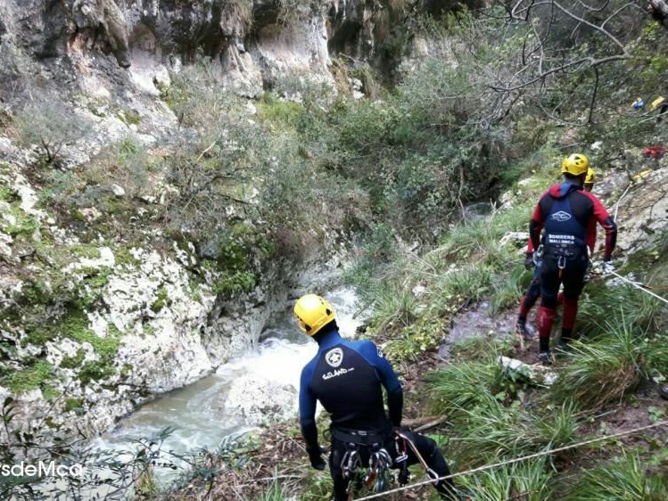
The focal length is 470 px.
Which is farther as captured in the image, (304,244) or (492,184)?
(492,184)

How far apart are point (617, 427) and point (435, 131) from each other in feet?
29.5

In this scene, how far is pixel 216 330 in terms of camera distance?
763 cm

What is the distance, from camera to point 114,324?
632cm

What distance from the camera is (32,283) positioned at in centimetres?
587

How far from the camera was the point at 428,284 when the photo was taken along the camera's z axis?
7.23m

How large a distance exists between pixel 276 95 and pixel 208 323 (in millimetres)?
7649

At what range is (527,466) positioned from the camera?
120 inches

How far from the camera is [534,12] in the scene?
1102 cm

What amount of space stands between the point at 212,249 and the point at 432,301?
3.79 m

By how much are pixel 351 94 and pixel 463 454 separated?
13.1 meters

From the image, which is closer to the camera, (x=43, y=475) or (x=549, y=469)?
(x=43, y=475)

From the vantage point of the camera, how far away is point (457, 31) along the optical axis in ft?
40.9

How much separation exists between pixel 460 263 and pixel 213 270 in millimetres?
4083

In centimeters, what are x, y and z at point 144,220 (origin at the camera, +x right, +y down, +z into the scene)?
(-305, -48, 757)

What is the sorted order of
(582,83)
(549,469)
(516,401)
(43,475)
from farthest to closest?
(582,83) → (516,401) → (549,469) → (43,475)

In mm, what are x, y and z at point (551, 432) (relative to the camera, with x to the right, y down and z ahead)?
(1519, 1271, 3219)

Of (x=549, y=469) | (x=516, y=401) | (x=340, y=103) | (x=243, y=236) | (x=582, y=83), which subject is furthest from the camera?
(x=340, y=103)

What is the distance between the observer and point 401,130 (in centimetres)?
1152

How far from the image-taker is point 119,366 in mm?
6084

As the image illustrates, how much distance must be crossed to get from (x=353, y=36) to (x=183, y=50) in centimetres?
697

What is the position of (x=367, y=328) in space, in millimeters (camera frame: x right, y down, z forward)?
(498, 1136, 6788)

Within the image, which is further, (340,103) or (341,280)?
(340,103)
